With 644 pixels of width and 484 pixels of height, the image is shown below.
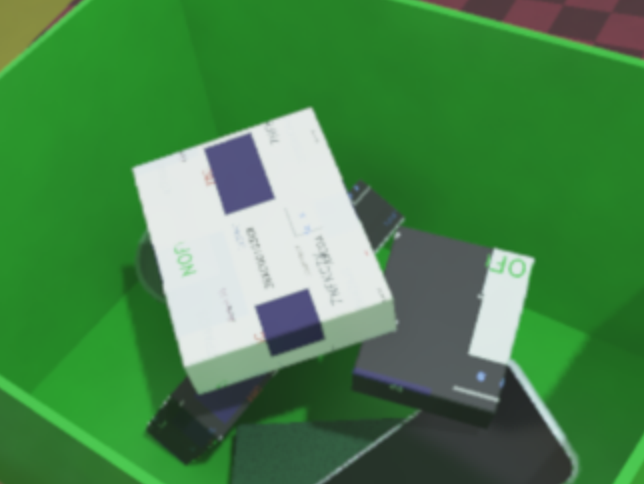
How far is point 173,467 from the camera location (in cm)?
61.5

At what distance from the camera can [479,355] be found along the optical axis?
0.472m

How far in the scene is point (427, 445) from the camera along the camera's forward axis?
1.677 feet

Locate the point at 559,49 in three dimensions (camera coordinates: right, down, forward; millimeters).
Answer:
(115, -94, 503)

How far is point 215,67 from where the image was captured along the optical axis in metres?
0.686

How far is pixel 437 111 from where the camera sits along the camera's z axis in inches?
23.02

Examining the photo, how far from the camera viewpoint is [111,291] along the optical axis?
27.72 inches

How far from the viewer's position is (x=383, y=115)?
2.020 feet

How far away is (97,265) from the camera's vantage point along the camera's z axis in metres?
0.681

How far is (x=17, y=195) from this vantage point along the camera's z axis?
1.947 ft

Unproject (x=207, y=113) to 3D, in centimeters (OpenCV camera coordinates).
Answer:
(-8.5, -9.5, 72.5)
